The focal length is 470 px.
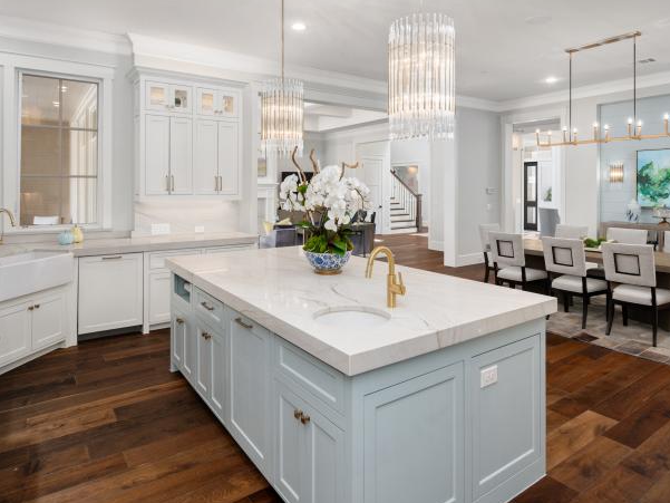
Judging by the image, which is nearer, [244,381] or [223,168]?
[244,381]

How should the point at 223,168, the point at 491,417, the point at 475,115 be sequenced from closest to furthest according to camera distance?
the point at 491,417 < the point at 223,168 < the point at 475,115

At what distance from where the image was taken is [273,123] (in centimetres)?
361

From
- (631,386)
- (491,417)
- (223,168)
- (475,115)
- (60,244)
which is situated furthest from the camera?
(475,115)

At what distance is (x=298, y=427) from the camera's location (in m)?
1.77

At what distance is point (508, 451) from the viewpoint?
199 centimetres

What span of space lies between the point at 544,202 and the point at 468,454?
12.9m

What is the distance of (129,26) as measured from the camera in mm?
4390

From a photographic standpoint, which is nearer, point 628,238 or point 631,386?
point 631,386

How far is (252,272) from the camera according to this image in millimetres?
2807

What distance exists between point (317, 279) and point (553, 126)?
28.1 feet

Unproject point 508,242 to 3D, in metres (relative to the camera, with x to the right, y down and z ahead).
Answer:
(1.97, -0.10, 5.33)

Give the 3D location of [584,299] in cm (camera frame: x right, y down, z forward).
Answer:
(247, 47, 467)

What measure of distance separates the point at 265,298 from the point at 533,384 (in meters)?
1.23

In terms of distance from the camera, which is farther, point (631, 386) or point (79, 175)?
point (79, 175)

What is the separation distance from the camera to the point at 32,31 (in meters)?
4.28

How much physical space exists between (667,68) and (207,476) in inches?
281

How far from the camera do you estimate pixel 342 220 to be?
247cm

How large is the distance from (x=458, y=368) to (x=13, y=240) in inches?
169

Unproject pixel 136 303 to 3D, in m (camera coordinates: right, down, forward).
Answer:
(-1.88, 0.50, 4.44)

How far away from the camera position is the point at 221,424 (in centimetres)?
277

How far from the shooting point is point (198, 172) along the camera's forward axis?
491 centimetres

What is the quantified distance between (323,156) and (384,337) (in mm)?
12477
